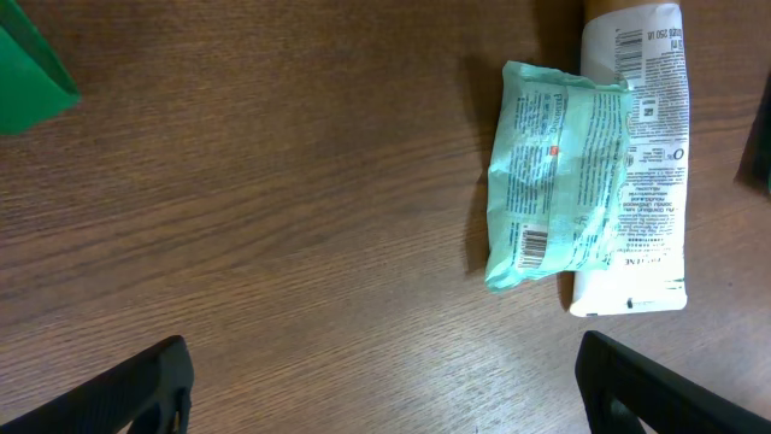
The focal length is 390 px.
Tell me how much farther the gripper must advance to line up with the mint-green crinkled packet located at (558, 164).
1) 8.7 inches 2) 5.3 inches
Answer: 2
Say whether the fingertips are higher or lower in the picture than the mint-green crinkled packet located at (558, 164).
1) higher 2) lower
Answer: 2
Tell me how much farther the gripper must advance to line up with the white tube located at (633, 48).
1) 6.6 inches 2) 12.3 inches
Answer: 1
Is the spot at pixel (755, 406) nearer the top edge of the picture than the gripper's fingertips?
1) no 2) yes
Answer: 1
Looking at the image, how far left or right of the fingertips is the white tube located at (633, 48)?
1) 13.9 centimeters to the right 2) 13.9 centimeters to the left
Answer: 1
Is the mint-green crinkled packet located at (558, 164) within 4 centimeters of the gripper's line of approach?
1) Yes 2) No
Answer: 2
